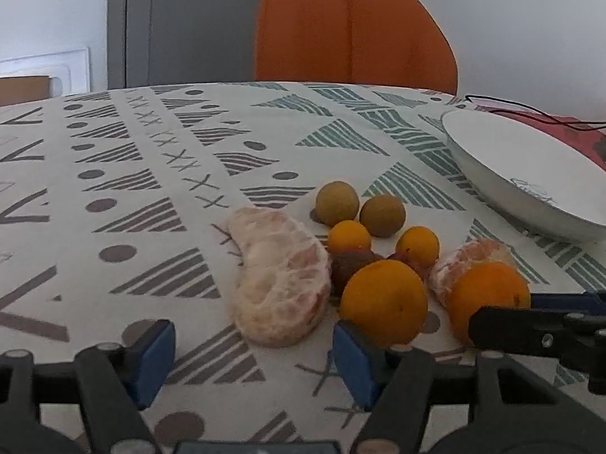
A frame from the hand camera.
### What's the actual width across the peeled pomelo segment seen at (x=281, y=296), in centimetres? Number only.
4.1

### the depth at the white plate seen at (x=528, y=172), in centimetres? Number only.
34.4

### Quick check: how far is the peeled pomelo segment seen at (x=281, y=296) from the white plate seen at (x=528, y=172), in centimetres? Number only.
31.9

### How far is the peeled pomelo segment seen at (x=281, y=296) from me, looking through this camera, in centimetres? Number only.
17.3

